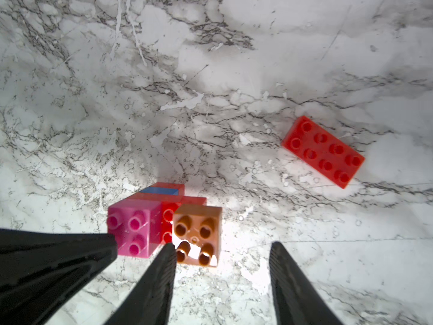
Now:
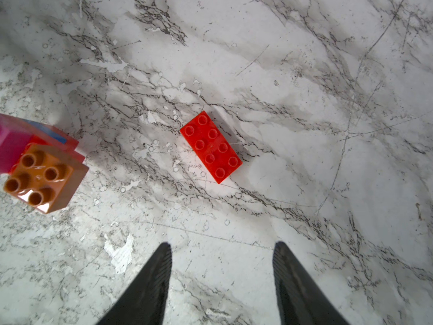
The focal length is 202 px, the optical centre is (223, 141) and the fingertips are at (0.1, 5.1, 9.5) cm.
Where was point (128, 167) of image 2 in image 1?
[238, 195]
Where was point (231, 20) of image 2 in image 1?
out of view
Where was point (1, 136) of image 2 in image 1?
[147, 218]
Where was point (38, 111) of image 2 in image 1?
[143, 169]
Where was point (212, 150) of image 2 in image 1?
[327, 155]
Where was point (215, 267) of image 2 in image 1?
[358, 270]
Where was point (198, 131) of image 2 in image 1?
[305, 140]
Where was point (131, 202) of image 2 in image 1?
[252, 228]
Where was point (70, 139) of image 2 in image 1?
[179, 186]
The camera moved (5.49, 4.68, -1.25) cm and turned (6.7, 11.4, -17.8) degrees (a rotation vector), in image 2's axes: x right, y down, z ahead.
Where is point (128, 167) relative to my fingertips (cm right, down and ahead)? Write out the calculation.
In image 1: (238, 195)
Lens distortion: small
Without the rotation = (238, 195) rotated by (-6.7, -11.4, 17.8) degrees = (176, 218)
Disparity in y = 218 − 167 = 51 px
Pixels from centre = 218 − 141 = 77 px
Depth = (focal length × move down − pixels from centre × move ahead) / disparity = (202 × 4.68 − 77 × (-1.25)) / 51 = (945.36 − (-96.25)) / 51 = 1041.61 / 51 = 20.4 cm
Right of the camera ≈ -9.7 cm
Down from the camera ≈ 2.5 cm
Offset = (right, down, depth) − fingertips = (-9.7, 2.5, 20.4) − (0.1, 5.1, 9.5) = (-9.8, -2.6, 10.9) cm
Would closing now pinch that exact spot? no
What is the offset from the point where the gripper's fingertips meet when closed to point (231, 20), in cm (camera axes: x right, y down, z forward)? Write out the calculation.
In image 1: out of view, so can't triangulate
Depth by eye ≈ 24.1 cm
Right of the camera ≈ 0.9 cm
Down from the camera ≈ -13.5 cm
Offset = (right, down, depth) − fingertips = (0.9, -13.5, 24.1) − (0.1, 5.1, 9.5) = (0.8, -18.6, 14.6) cm
Would closing now pinch that exact spot? no
